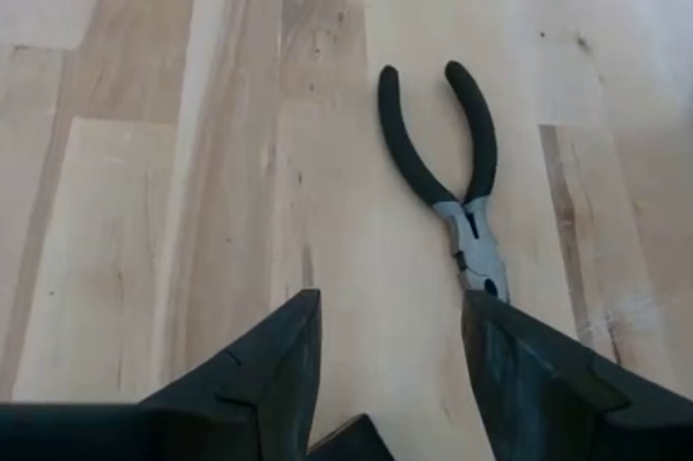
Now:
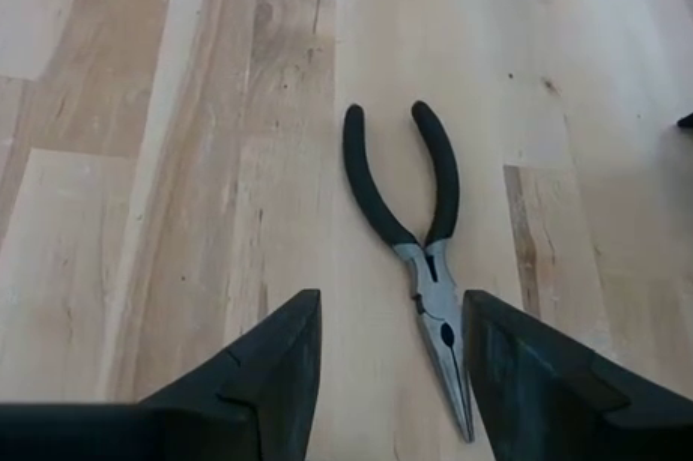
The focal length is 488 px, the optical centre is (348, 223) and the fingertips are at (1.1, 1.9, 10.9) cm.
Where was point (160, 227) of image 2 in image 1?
[202, 190]
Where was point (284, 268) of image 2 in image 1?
[326, 230]
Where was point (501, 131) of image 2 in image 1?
[535, 89]
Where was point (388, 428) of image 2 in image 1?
[435, 381]
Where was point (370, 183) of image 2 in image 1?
[407, 144]
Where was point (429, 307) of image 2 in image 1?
[471, 263]
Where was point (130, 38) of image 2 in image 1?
[162, 6]
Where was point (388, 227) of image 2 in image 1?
[427, 186]
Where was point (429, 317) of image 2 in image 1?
[471, 273]
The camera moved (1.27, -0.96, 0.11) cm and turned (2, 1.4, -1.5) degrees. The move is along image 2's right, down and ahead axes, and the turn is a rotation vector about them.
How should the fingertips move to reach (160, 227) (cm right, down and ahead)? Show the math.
In image 1: (202, 190)
Lens distortion: small
With the camera's turn undone = (202, 190) rotated by (-2, -1.4, 1.5) degrees = (190, 203)
Disparity in x = 190 - 160 = 30 px
Pixels from centre = 190 - 348 = -158 px
Depth = (focal length * move right - pixels from centre * move ahead) / disparity = (488 * 1.27 - (-158) * 0.11) / 30 = (619.76 - (-17.38)) / 30 = 637.14 / 30 = 21.2 cm
Right of the camera = (x - centre x) * depth / focal length = (160 - 348) * 21.2 / 488 = -8.2 cm
Down from the camera = (y - centre y) * depth / focal length = (227 - 223) * 21.2 / 488 = 0.2 cm
Offset = (right, down, depth) - fingertips = (-8.2, 0.2, 21.2) - (1.1, 1.9, 10.9) = (-9.3, -1.7, 10.3) cm
Would the fingertips close on that exact spot? no
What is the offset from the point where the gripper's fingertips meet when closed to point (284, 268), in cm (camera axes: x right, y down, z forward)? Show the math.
In image 1: (326, 230)
Lens distortion: small
With the camera's turn undone = (326, 230) rotated by (-2, -1.4, 1.5) degrees = (314, 246)
Disparity in x = 314 - 284 = 30 px
Pixels from centre = 314 - 348 = -34 px
Depth = (focal length * move right - pixels from centre * move ahead) / disparity = (488 * 1.27 - (-34) * 0.11) / 30 = (619.76 - (-3.74)) / 30 = 623.5 / 30 = 20.8 cm
Right of the camera = (x - centre x) * depth / focal length = (284 - 348) * 20.8 / 488 = -2.7 cm
Down from the camera = (y - centre y) * depth / focal length = (268 - 223) * 20.8 / 488 = 1.9 cm
Offset = (right, down, depth) - fingertips = (-2.7, 1.9, 20.8) - (1.1, 1.9, 10.9) = (-3.8, 0.0, 9.9) cm
Would the fingertips close on that exact spot? no
